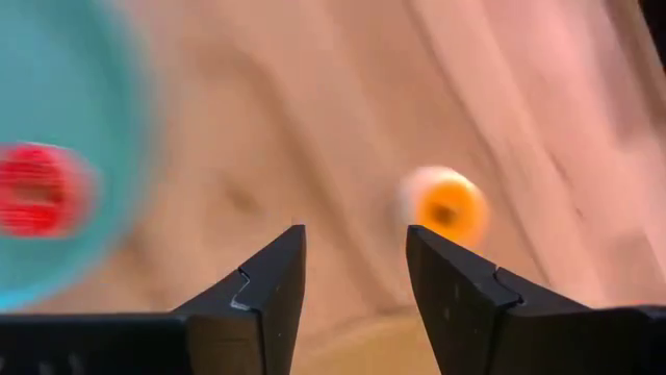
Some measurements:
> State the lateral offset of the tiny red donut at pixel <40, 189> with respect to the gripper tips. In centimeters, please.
Left: 15.8 cm
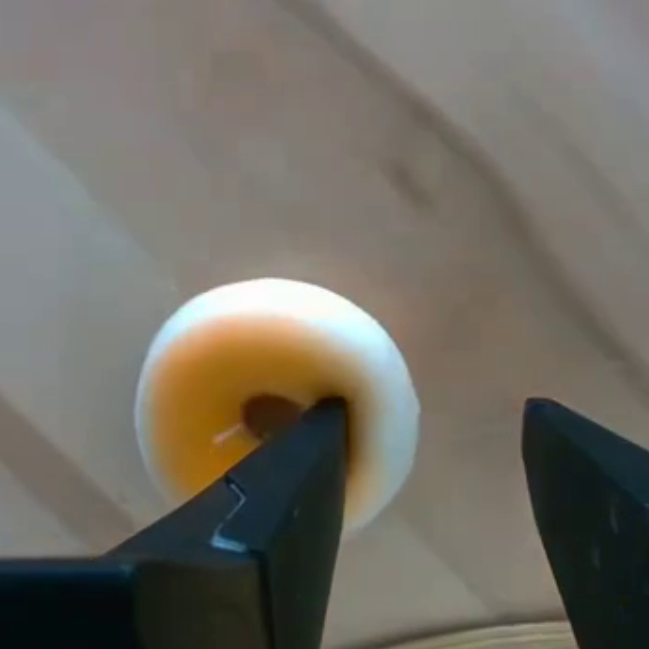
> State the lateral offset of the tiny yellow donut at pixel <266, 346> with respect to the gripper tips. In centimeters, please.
Left: 3.0 cm
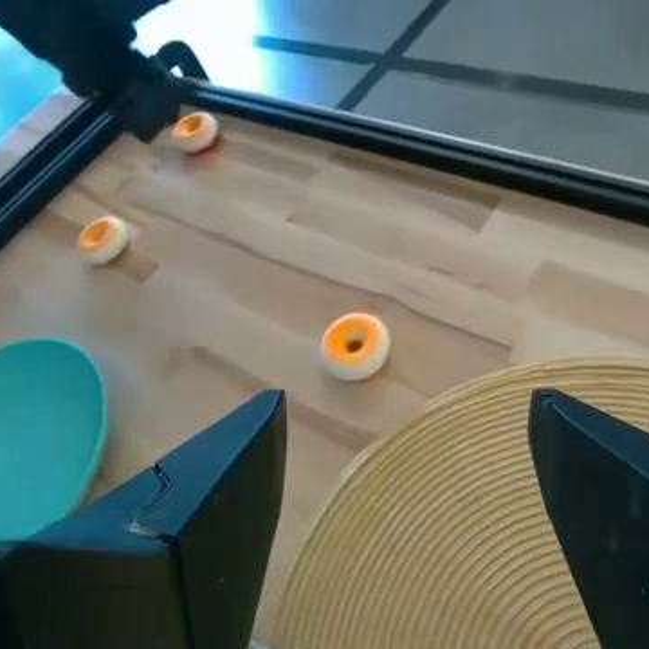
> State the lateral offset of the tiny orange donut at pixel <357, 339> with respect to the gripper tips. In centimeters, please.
Left: 1.6 cm
